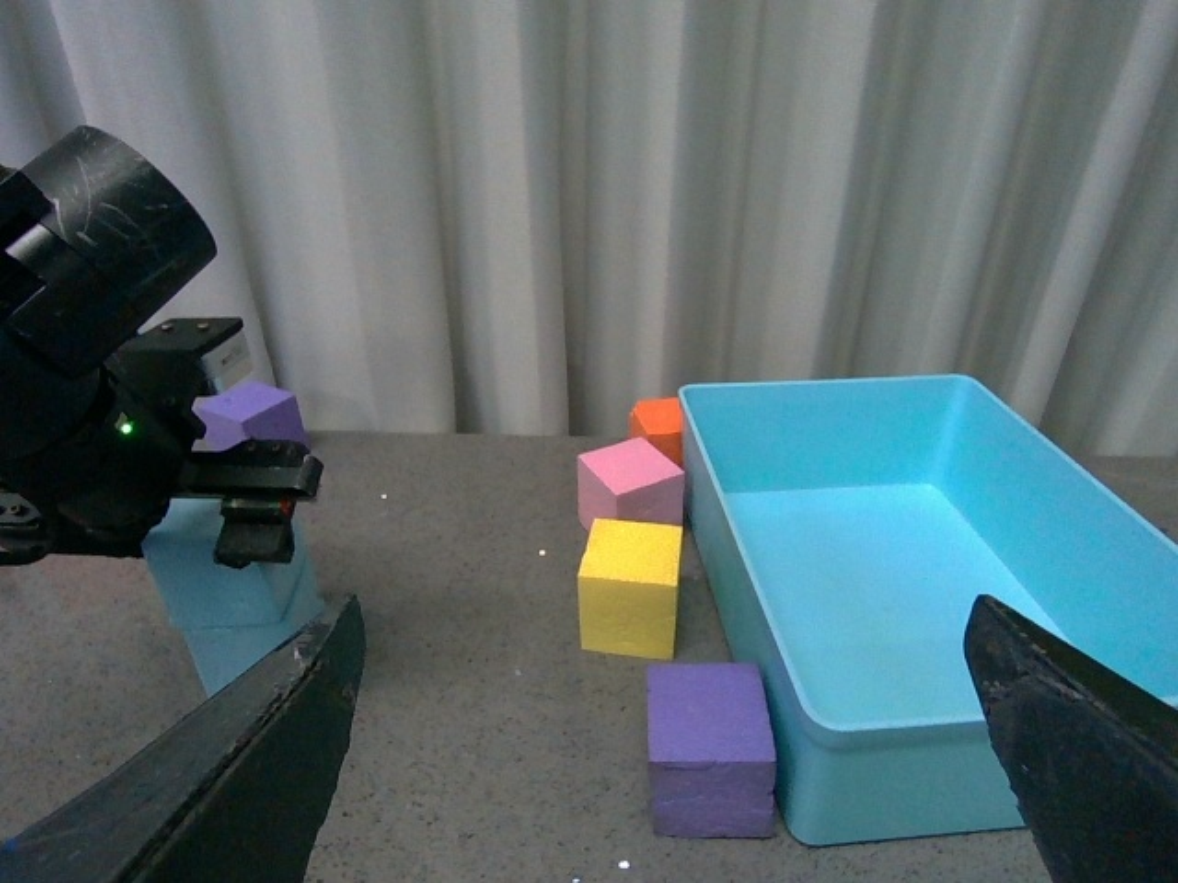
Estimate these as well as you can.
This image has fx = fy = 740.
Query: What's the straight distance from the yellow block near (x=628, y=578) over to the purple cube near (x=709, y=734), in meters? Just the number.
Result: 0.111
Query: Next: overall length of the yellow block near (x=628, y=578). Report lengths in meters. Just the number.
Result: 0.083
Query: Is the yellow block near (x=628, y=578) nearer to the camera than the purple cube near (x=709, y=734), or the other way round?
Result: purple cube
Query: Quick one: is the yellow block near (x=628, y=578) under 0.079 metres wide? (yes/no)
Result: yes
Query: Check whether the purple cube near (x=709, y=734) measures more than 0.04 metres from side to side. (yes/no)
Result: yes
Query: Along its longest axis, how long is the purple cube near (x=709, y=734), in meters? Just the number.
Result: 0.080
